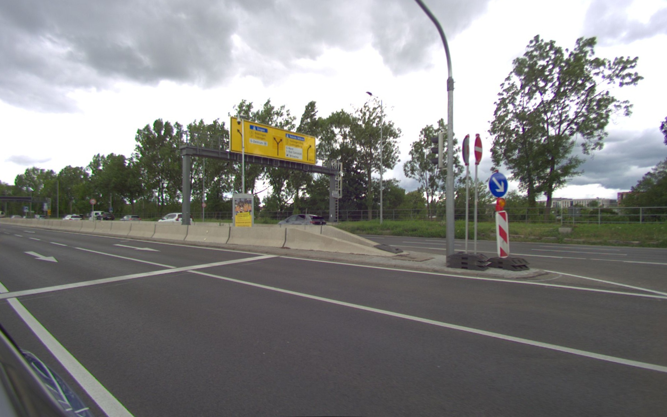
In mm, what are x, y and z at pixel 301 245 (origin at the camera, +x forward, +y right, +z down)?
(12428, -985, 1316)

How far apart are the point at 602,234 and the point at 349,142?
24.7 m

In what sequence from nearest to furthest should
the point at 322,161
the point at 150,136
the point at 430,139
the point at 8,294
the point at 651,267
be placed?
1. the point at 8,294
2. the point at 651,267
3. the point at 430,139
4. the point at 322,161
5. the point at 150,136

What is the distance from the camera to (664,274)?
316 inches

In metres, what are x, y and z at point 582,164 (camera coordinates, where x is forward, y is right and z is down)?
(26.57, 19.50, -3.16)

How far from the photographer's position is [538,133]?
27936 millimetres

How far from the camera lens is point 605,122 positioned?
2520 centimetres

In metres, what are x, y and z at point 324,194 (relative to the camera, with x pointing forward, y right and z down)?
(44.66, -0.48, -1.58)

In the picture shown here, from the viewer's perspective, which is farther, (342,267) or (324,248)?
(324,248)

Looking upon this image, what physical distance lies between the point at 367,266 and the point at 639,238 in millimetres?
18257

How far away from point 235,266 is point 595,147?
32039 millimetres

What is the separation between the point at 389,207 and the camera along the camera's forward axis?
131 ft

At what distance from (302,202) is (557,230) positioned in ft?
99.3

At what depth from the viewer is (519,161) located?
28.9 m

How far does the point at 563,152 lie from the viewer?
89.0 feet

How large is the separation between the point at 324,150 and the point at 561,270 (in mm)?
33275

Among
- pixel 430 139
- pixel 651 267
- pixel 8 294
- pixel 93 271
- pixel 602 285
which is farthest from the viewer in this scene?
pixel 430 139

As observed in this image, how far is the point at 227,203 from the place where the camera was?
64.0 m

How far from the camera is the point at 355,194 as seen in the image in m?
41.8

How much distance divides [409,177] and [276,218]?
25.6m

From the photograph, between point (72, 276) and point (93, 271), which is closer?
point (72, 276)

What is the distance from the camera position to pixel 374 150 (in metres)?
42.9

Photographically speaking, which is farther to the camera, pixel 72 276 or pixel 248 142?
pixel 248 142
